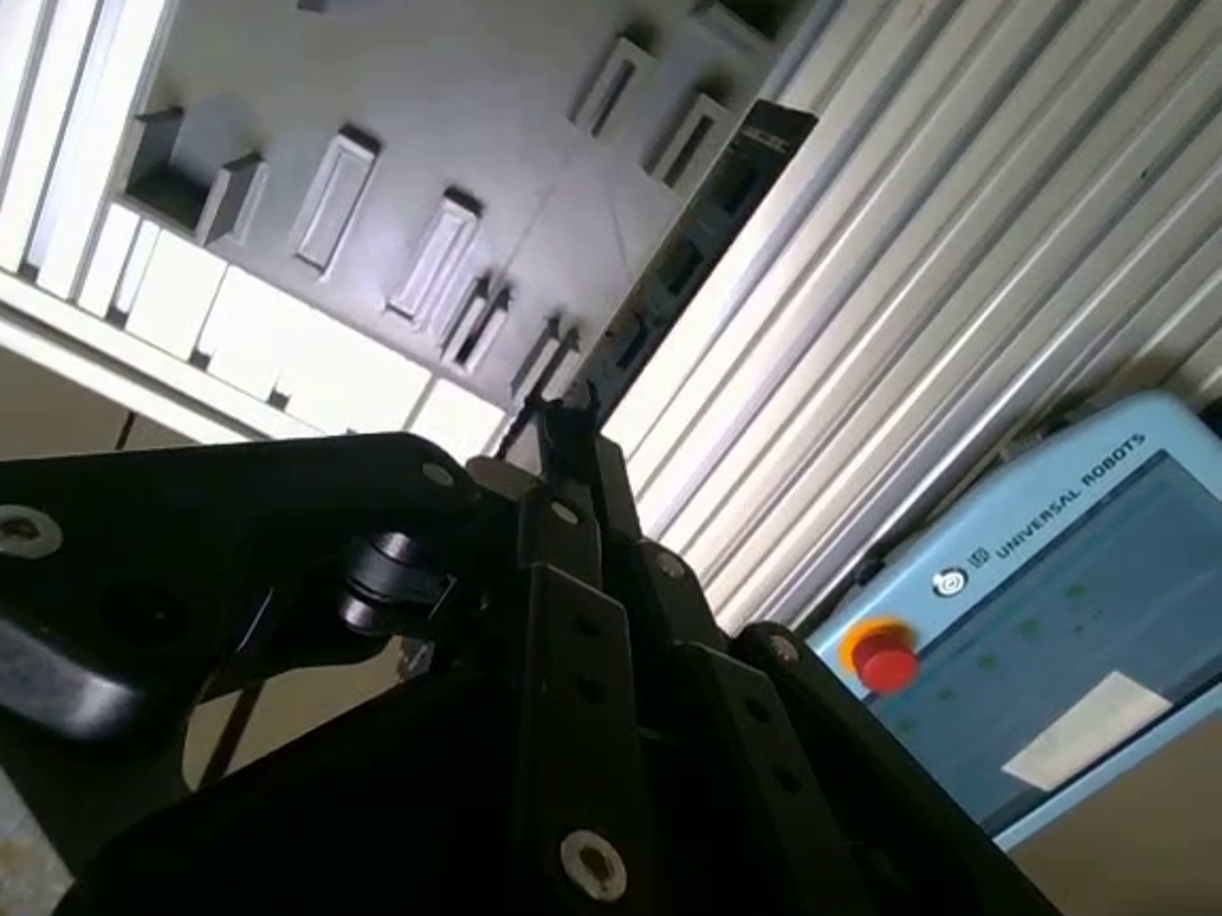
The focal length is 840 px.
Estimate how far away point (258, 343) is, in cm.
38.4
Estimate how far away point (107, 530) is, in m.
0.076
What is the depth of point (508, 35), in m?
0.319
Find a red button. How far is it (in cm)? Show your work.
Position in the image: (885, 659)
Opposite edges: (857, 672), (915, 652)
Size in pixels = √((915 - 857)² + (672 - 652)²) = 61 px
True size ≈ 2.9 cm
Distance = focal length · true size / size in pixels = 840 · 2.9 / 61 = 39.9 cm
